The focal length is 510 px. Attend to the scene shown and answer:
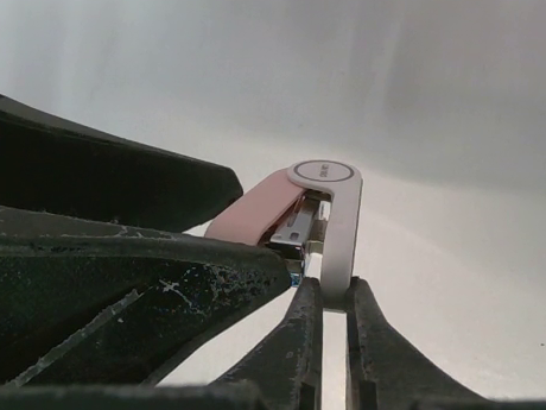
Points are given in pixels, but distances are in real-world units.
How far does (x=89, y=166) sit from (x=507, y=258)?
151 mm

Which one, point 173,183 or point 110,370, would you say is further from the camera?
point 173,183

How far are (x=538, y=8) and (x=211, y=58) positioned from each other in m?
0.18

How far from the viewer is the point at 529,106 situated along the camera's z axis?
0.19 meters

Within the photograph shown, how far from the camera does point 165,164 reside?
168mm

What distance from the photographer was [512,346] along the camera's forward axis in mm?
185

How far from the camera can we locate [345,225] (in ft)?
0.47

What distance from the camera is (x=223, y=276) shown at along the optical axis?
127 millimetres

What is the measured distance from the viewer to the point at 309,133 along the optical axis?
0.25 metres

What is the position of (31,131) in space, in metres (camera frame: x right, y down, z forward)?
(-0.066, -0.020, 0.153)

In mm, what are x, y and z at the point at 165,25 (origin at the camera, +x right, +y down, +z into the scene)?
(-64, -109, 329)

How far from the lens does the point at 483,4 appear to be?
199 mm

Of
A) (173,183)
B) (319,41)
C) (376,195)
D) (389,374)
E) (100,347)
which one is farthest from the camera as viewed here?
(319,41)

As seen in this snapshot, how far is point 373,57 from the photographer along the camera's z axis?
0.23 metres

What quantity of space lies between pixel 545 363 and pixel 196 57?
244mm

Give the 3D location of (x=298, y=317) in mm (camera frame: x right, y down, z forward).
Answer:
(6, 24, 108)

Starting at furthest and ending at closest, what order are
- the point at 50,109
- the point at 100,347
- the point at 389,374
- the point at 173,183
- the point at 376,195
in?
the point at 50,109, the point at 376,195, the point at 173,183, the point at 100,347, the point at 389,374

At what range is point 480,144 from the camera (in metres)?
0.20

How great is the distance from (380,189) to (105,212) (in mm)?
116

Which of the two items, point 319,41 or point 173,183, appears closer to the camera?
point 173,183

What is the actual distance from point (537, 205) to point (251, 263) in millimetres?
119

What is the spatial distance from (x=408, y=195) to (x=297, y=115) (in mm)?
74
